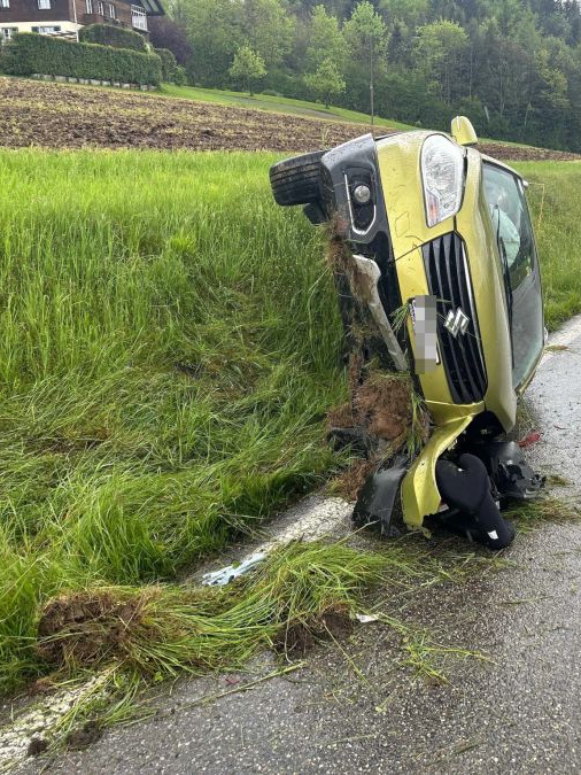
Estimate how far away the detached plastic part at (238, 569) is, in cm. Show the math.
Opposite edges: (201, 583), (267, 555)
True size ≈ 26.4 cm
Apparent size = sqrt((267 - 201)^2 + (583 - 555)^2) = 72 px
Focal length ≈ 700 px
Distance from the camera = focal length * true size / apparent size = 700 * 26.4 / 72 = 256.7 cm
